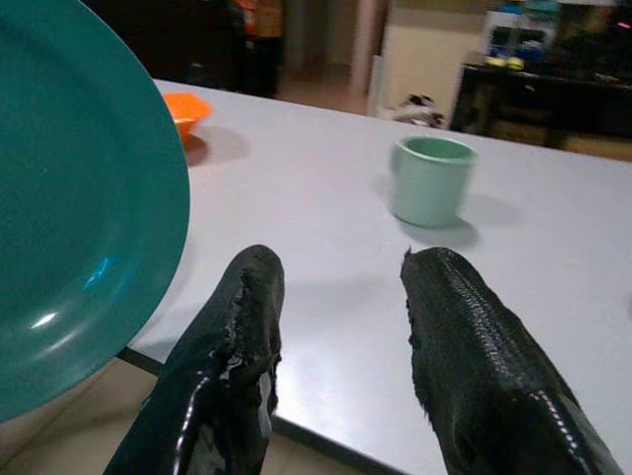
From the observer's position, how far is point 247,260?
3.50 inches

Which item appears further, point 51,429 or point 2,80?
point 51,429

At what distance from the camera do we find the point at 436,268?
8.6cm

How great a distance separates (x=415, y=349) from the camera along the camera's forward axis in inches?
3.51

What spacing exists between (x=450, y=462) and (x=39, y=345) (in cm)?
22.1

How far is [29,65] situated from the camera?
0.611 ft

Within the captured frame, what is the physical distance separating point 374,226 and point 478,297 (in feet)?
1.293

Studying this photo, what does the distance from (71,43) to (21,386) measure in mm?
168

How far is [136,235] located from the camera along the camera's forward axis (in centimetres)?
23.0

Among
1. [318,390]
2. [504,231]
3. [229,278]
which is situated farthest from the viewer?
[504,231]

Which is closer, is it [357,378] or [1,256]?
[1,256]

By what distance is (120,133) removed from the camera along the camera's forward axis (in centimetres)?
21.1

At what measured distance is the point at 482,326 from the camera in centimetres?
6.6

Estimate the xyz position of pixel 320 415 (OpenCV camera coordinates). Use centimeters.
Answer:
(0.3, 11.4, 26.0)

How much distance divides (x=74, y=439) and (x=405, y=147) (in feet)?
3.010

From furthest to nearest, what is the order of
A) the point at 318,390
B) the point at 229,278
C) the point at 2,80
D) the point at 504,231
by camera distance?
the point at 504,231 → the point at 318,390 → the point at 2,80 → the point at 229,278

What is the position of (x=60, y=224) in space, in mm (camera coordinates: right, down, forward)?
(-134, -7, 212)

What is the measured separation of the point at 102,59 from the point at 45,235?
9.4cm

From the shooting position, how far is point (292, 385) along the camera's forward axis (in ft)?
0.906

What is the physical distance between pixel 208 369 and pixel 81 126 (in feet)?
0.632

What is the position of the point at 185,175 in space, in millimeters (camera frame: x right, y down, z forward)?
(-72, -34, 222)

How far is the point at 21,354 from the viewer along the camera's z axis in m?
0.206
